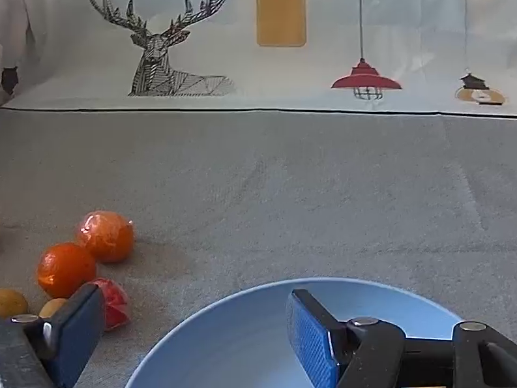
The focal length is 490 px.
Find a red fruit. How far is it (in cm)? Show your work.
Location: (119, 302)
Endpoints: (106, 278), (119, 326)
Size in pixels = sqrt((119 - 106)^2 + (326 - 278)^2) = 50 px
True size ≈ 2.9 cm
Depth = focal length * true size / size in pixels = 490 * 2.9 / 50 = 28.4 cm
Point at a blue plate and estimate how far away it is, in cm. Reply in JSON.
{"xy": [224, 370], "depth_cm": 24.4}
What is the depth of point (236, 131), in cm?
47.1
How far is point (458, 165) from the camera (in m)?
0.385
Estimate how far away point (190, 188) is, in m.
0.402
